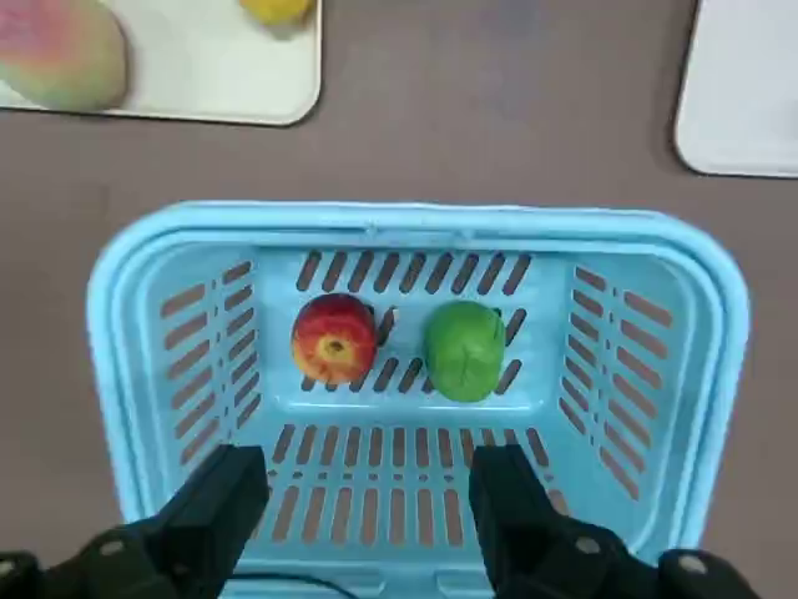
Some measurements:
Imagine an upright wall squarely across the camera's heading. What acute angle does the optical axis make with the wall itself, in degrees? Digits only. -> 16
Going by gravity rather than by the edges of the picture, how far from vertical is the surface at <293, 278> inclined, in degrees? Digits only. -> 88
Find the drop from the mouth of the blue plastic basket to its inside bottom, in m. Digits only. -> 0.18
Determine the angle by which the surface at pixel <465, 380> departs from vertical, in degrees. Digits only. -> 77
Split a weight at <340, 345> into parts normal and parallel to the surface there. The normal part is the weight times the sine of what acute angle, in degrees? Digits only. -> 86
